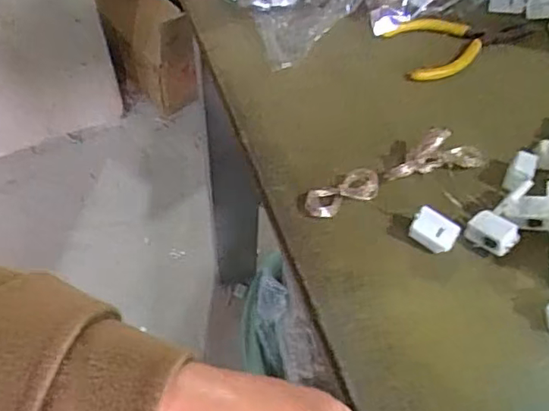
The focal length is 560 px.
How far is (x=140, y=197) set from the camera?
1195 millimetres

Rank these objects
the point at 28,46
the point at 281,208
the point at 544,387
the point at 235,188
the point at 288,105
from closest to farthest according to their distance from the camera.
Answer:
1. the point at 544,387
2. the point at 281,208
3. the point at 288,105
4. the point at 235,188
5. the point at 28,46

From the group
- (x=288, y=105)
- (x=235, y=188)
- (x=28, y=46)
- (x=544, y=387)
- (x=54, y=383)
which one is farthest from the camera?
(x=28, y=46)

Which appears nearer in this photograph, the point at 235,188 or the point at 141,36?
the point at 235,188

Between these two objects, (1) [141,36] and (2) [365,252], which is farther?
(1) [141,36]

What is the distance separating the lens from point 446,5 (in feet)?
1.521

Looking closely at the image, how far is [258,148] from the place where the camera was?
40.3 cm

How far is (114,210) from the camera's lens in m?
1.185

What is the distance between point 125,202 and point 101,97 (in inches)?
9.60

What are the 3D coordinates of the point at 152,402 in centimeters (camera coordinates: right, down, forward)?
(-4.8, 7.7, 21.7)

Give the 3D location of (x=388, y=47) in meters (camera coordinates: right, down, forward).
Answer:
(0.091, -0.128, 0.463)

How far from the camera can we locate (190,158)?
126.5 centimetres

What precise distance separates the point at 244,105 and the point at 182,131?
2.915 ft

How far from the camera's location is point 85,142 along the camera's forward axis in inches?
49.19

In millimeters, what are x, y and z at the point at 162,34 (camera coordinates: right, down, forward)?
(-229, -349, 1132)

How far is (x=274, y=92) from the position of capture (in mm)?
426

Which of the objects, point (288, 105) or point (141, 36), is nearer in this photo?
point (288, 105)

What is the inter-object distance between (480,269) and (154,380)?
0.225 meters

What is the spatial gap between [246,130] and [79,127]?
940 millimetres

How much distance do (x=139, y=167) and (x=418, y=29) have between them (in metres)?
0.866

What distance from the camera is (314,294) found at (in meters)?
0.343

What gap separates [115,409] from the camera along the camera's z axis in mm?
218

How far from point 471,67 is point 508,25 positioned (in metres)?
0.065
